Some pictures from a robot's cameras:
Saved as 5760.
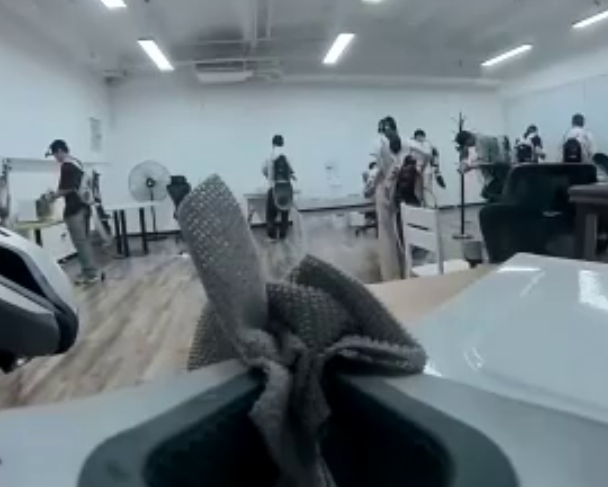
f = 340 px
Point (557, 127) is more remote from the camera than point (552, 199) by 3.68 metres.
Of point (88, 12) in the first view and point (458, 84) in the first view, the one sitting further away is point (458, 84) in the first view.
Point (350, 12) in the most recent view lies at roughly 4.38 metres from the camera.
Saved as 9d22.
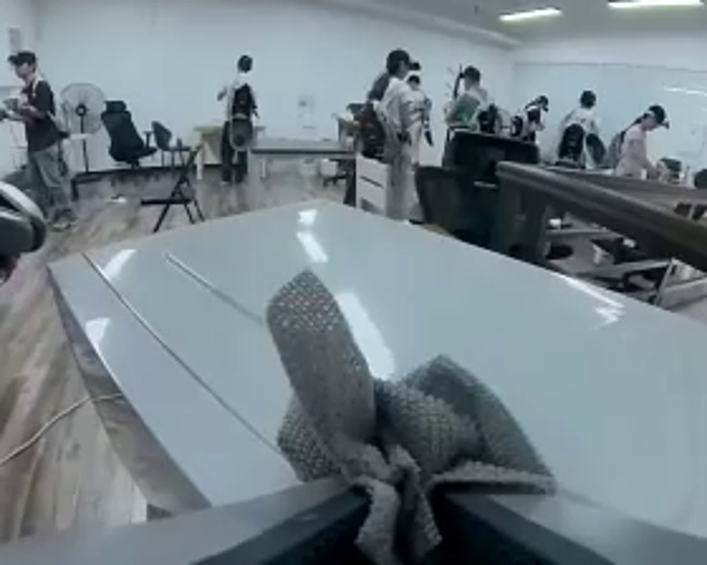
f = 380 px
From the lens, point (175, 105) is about 5.22 metres away.
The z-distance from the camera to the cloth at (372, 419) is 0.10 metres.
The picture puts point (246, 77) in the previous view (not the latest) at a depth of 5.37 metres.
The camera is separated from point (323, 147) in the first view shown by 5.70 metres.
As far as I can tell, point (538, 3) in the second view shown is 4.77 metres from the camera.
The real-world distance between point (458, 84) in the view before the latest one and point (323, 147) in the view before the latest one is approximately 2.87 metres.
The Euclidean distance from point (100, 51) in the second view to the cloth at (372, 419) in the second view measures 6.68 metres.
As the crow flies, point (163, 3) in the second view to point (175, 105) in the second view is 1.47 metres.
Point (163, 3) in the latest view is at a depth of 4.60 metres.
